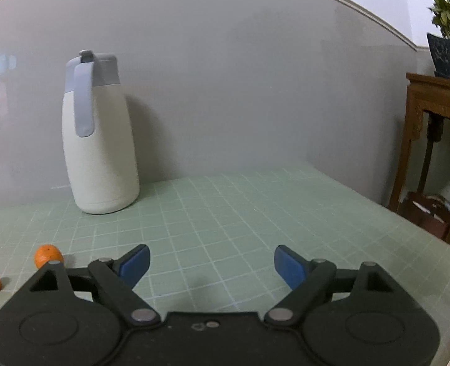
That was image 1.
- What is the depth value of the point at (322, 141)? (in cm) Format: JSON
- {"estimate_cm": 60.8}
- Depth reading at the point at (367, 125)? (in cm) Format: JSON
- {"estimate_cm": 66.2}
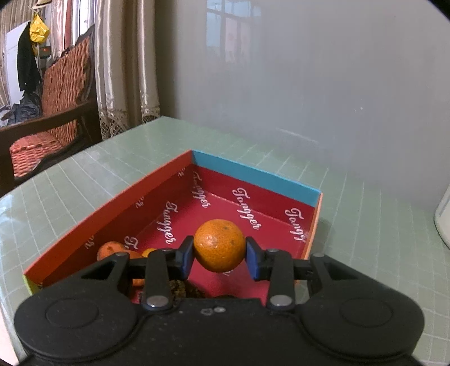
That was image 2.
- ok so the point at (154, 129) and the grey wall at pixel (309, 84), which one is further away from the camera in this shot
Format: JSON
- {"estimate": "point at (154, 129)"}
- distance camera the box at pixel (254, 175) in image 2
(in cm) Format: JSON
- {"estimate_cm": 23.1}
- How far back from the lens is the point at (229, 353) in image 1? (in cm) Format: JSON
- {"estimate_cm": 4.2}
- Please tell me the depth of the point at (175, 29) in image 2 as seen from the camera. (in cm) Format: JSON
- {"estimate_cm": 45.2}
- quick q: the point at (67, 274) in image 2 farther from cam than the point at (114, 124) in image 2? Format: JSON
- {"estimate": false}
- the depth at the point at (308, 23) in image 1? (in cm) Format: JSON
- {"estimate_cm": 47.8}
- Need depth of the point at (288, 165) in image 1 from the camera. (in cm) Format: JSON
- {"estimate_cm": 58.0}
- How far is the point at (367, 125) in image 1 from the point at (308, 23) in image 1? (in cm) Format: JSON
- {"estimate_cm": 39.0}
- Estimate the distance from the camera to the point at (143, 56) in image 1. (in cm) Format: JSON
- {"estimate_cm": 39.2}
